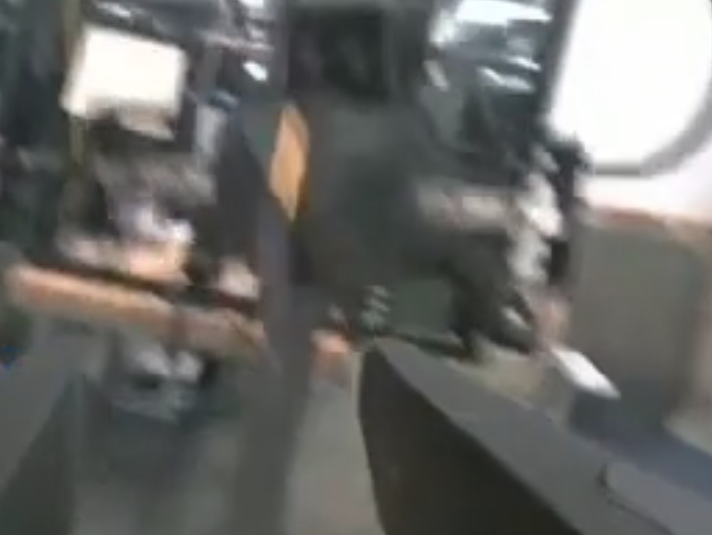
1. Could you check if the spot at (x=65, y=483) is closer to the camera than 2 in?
No.
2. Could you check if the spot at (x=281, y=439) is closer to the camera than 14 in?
No.
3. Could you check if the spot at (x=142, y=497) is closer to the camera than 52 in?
No.
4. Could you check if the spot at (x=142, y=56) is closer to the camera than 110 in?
Yes.
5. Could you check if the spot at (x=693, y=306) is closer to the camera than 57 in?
No.
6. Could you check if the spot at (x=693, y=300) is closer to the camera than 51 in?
No.
